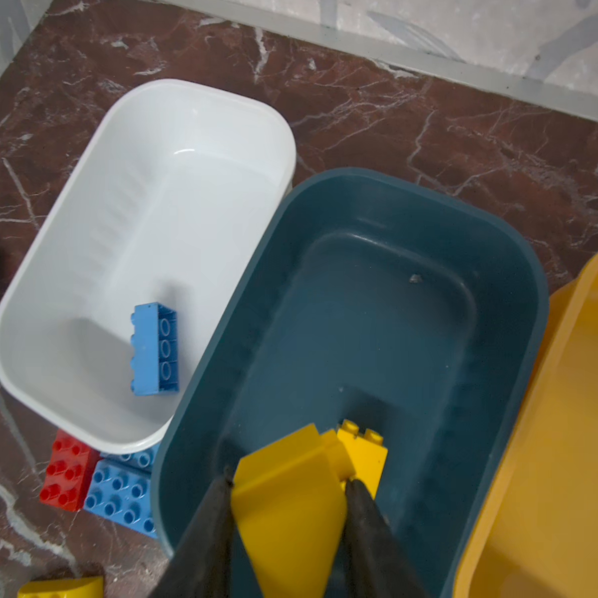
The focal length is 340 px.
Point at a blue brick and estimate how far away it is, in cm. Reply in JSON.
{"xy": [155, 318], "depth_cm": 25.2}
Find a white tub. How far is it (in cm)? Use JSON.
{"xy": [178, 181], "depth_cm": 31.5}
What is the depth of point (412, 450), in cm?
23.1
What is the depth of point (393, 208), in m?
0.228
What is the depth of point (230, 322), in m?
0.207
